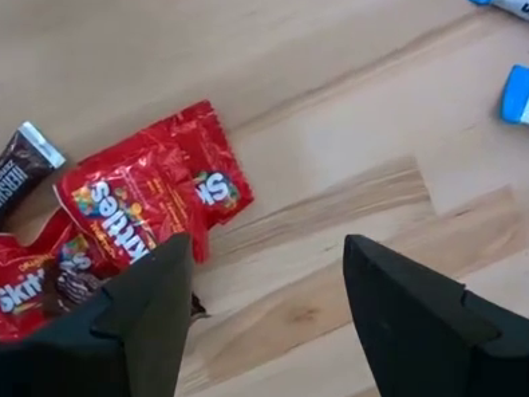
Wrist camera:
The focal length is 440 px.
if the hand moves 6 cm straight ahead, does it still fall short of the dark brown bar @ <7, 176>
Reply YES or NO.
YES.

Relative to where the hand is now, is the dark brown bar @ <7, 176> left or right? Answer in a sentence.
Aligning the TCP with the dark brown bar @ <7, 176> requires a shift to the left.

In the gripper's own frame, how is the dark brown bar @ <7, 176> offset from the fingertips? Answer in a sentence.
Move the gripper 13.3 cm to the left, 2.5 cm down and 12.7 cm forward.

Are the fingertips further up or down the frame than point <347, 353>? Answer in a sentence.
In the frame, the fingertips appear further up.

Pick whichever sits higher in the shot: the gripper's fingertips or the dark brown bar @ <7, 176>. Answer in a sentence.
The dark brown bar @ <7, 176> is higher in the shot.

